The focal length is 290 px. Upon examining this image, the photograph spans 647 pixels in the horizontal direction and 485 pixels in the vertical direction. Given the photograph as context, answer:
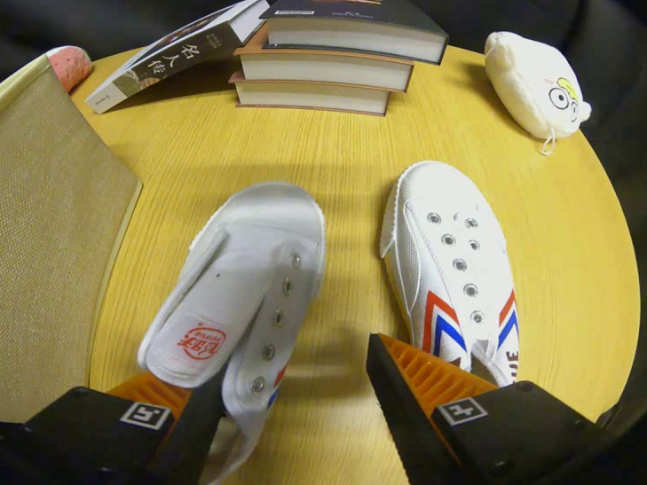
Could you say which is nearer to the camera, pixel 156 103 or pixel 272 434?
pixel 272 434

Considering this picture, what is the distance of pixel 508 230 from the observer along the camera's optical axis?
233 millimetres

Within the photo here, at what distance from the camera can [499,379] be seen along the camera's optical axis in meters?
0.12

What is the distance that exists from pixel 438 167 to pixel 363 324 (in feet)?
0.47

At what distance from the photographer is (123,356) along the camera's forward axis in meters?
0.17

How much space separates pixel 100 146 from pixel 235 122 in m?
0.15

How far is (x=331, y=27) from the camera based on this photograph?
0.611 ft

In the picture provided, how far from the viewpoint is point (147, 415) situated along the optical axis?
6.0 cm

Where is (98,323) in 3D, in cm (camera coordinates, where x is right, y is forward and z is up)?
(-18.7, 18.2, -8.2)

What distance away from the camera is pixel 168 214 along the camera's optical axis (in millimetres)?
228

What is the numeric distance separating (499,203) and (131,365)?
0.36 metres

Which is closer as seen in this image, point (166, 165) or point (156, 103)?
point (166, 165)

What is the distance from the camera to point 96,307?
7.11 inches

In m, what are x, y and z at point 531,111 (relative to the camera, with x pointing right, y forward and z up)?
(0.265, 0.258, 0.182)

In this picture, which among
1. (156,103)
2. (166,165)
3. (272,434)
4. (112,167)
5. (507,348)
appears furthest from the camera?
(156,103)

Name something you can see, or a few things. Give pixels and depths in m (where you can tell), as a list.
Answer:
- white plush toy (535, 85)
- round wooden table (349, 165): 0.256 m
- beige fabric storage box (20, 254)

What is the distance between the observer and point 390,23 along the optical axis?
0.577ft

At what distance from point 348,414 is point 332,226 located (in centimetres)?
16.2
